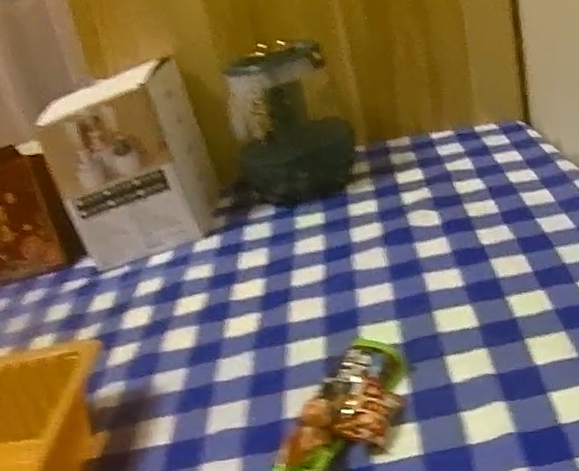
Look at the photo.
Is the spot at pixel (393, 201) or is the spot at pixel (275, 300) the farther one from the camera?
The spot at pixel (393, 201).
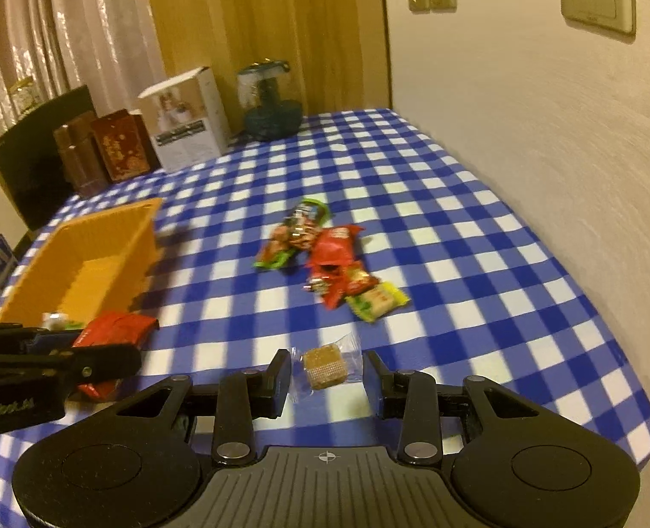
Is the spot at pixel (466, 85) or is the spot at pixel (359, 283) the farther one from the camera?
The spot at pixel (466, 85).
